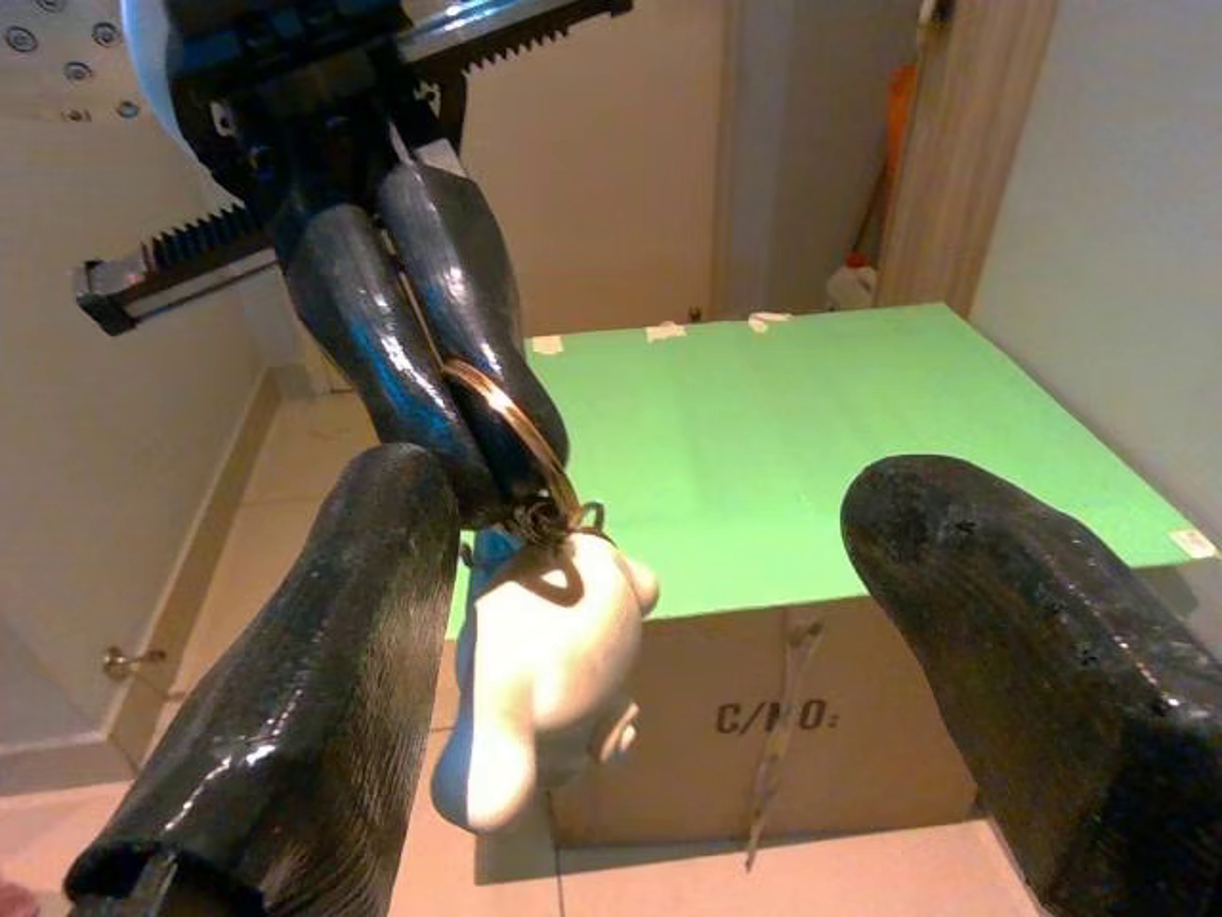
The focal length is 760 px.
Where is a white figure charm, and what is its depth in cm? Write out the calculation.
Position in the image: (548, 639)
Edges: (524, 807), (575, 533)
Apparent span = √((575 − 524)² + (807 − 533)²) = 279 px
Real span ≈ 3.7 cm
Depth = focal length × real span / apparent span = 760 × 3.7 / 279 = 10.1 cm
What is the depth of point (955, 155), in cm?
107.9
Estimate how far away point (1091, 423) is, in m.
0.736
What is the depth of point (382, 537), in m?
0.076
